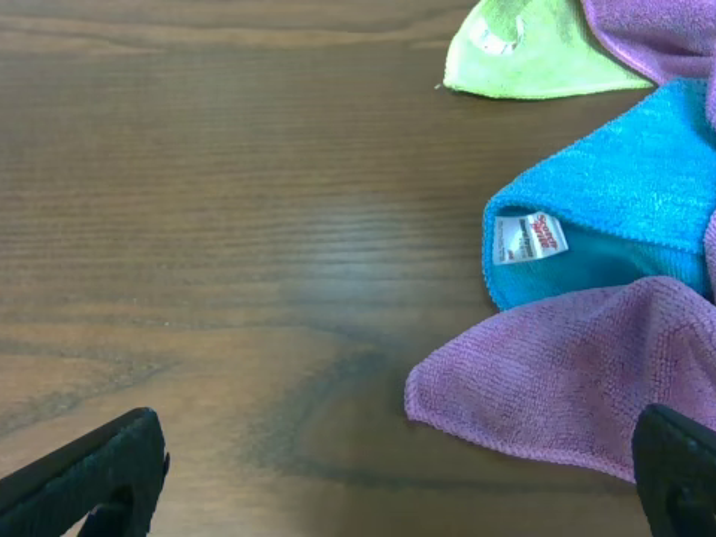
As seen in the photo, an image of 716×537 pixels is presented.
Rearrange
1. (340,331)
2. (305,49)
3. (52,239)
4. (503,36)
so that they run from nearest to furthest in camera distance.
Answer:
(340,331) → (52,239) → (503,36) → (305,49)

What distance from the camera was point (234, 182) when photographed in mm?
234

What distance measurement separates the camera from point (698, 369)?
0.445 feet

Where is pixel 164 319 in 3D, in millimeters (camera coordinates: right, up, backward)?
(-78, -21, -202)

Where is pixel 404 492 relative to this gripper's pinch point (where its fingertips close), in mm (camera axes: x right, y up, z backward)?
(10, -45, -75)

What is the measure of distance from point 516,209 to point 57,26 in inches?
11.01

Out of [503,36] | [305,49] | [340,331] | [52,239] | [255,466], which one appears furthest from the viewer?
[305,49]

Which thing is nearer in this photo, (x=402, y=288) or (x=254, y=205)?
(x=402, y=288)

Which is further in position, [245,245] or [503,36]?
[503,36]

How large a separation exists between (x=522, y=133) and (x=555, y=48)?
49 mm

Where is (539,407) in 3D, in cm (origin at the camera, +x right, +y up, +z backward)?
(6.3, -4.8, -16.3)

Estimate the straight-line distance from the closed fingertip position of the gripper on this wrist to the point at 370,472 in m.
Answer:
0.087

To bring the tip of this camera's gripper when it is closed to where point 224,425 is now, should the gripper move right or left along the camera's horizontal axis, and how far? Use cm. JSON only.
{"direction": "left", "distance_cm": 5.5}

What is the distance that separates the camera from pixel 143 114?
25.5 centimetres

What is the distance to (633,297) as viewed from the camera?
0.155 metres

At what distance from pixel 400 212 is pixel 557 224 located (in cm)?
7.0

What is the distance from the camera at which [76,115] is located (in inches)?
10.03

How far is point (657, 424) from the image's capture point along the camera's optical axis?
8.1 cm

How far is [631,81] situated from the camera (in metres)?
0.256

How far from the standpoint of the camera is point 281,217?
8.82 inches

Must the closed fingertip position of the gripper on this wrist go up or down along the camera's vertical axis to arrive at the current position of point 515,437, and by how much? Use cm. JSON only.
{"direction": "down", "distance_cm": 2.6}

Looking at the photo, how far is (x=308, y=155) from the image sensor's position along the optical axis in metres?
0.240

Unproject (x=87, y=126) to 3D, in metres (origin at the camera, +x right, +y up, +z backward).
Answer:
(-0.136, 0.072, -0.252)

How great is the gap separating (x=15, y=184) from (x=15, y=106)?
52mm

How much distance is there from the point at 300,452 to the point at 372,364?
42mm

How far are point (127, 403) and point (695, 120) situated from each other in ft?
0.907
